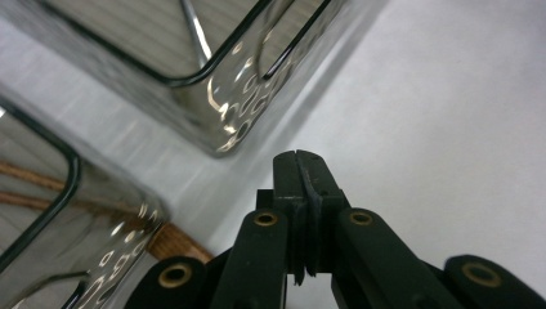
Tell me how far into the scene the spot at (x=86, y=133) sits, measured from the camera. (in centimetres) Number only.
15.6

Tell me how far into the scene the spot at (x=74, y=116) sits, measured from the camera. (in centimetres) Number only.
15.9

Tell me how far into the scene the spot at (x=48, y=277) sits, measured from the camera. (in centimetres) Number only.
8.1

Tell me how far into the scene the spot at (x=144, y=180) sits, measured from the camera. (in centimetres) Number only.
14.8

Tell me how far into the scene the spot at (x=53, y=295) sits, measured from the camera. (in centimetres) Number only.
8.8

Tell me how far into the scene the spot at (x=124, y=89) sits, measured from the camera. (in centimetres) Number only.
13.6

